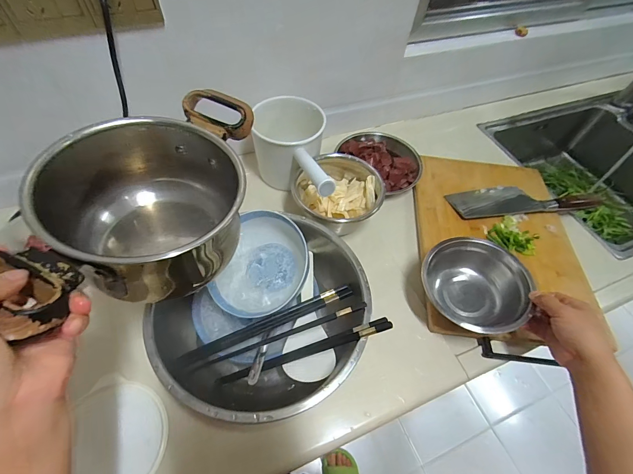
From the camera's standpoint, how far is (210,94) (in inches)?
14.13

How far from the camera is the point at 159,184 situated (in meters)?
0.370

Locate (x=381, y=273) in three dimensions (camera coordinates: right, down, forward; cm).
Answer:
(11.5, 6.4, 56.0)

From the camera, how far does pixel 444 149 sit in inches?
32.67

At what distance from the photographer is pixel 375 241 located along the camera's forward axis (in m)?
0.596

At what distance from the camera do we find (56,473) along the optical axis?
0.197 m

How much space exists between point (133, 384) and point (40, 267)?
0.871ft

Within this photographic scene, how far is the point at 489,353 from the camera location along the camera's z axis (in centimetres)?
46.8

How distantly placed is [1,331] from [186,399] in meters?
0.193

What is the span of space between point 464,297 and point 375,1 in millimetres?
561

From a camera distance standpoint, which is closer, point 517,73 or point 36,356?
point 36,356

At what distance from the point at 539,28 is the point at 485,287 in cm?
76.1

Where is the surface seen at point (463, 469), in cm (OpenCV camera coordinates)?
(50.2, 79.5, 108.6)

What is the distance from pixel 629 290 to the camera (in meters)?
0.529

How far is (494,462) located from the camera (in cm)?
109.1

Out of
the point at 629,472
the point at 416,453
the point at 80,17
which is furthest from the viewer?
the point at 416,453

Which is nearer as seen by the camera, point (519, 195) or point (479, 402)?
point (519, 195)

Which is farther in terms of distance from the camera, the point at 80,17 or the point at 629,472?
the point at 80,17

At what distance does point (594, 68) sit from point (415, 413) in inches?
50.78

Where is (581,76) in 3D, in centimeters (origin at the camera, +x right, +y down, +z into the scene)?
(85.5, -51.7, 102.5)

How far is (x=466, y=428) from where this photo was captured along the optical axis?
1145mm

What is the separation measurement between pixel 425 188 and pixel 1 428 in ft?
2.128

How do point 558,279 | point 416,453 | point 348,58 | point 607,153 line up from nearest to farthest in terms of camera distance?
point 558,279
point 348,58
point 607,153
point 416,453
